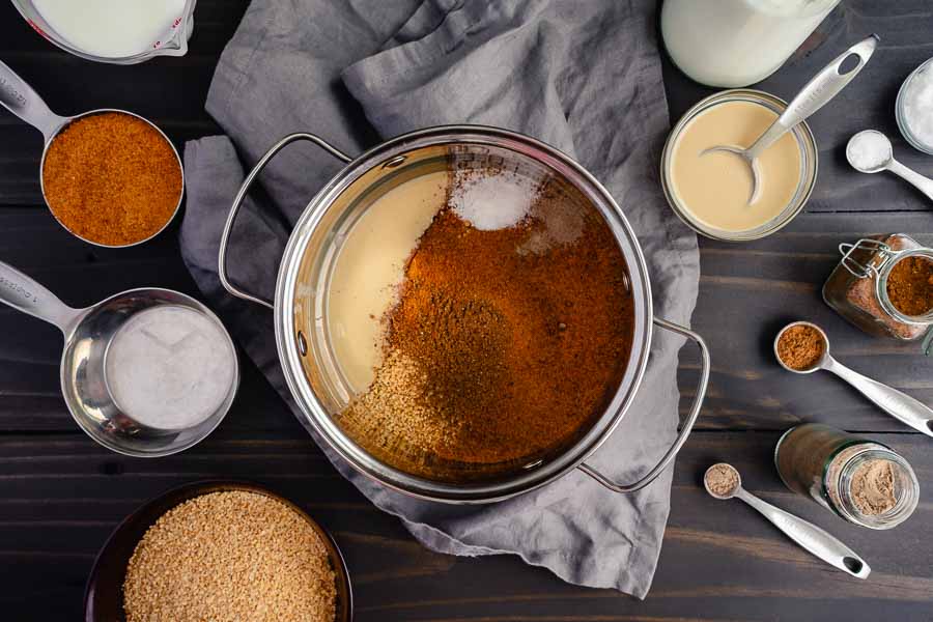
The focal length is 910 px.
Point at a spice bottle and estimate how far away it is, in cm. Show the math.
Pixel: (848, 475)
Endpoints: (778, 443), (915, 506)
Size in the image = √((915 − 778)² + (506 − 443)²) = 151 px
Real size ≈ 8.5 cm
Depth = focal length × real size ÷ size in the image = 910 × 8.5 ÷ 151 = 51.2 cm
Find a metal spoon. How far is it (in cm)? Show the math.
Pixel: (801, 109)
Endpoints: (747, 161), (876, 36)
Size in the image = √((876 − 747)² + (161 − 36)²) = 180 px
Real size ≈ 8.9 cm
Depth = focal length × real size ÷ size in the image = 910 × 8.9 ÷ 180 = 45.0 cm
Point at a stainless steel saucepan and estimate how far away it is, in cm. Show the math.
Pixel: (322, 254)
Endpoints: (239, 196), (687, 428)
Size in the image = √((687 − 239)² + (428 − 196)²) = 505 px
Real size ≈ 25.8 cm
Depth = focal length × real size ÷ size in the image = 910 × 25.8 ÷ 505 = 46.5 cm
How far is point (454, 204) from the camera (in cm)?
48.7
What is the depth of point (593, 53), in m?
0.516
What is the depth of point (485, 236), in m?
0.481
